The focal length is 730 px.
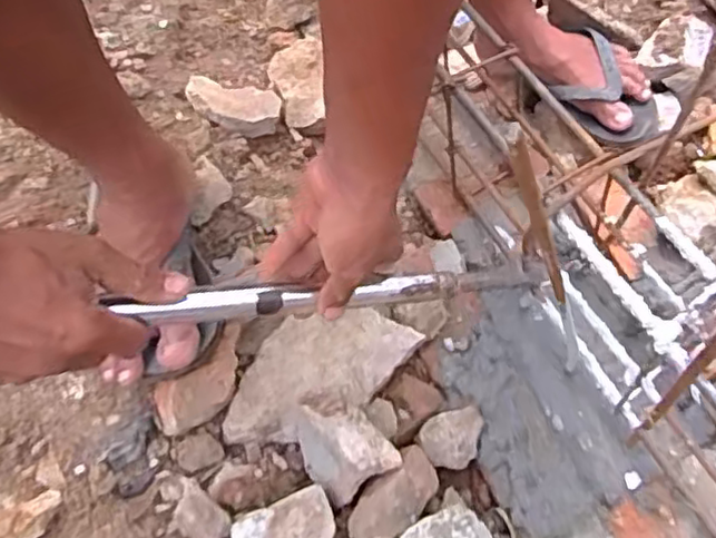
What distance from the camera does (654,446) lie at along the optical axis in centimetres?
67.3

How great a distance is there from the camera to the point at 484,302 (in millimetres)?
785

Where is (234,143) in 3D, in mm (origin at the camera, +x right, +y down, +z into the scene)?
(-130, -146, 852)

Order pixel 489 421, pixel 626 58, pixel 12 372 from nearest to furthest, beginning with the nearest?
1. pixel 12 372
2. pixel 489 421
3. pixel 626 58

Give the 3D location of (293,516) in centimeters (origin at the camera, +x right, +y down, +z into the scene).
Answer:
(-4.1, 18.8, 63.7)

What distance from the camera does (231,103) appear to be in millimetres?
858

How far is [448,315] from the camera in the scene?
0.76 metres

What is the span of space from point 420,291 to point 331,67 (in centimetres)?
22.6

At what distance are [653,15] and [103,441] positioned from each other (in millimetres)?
741

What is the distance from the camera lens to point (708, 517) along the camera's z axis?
2.083ft

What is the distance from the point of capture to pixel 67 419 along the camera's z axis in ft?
2.28

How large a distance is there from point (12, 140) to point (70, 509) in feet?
1.12

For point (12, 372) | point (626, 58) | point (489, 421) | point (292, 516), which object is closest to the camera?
point (12, 372)

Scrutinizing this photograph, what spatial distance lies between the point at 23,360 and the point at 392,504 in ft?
0.96

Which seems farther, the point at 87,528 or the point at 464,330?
the point at 464,330

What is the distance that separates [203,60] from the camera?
951 mm

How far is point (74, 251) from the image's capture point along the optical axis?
0.50 m

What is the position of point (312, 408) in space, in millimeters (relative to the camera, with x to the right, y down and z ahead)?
(-30, 110, 652)

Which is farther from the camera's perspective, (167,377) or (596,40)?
(596,40)

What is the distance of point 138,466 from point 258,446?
93 millimetres

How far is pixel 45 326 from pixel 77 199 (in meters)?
0.31

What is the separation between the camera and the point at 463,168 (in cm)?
82.7

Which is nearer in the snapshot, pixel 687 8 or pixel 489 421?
pixel 489 421
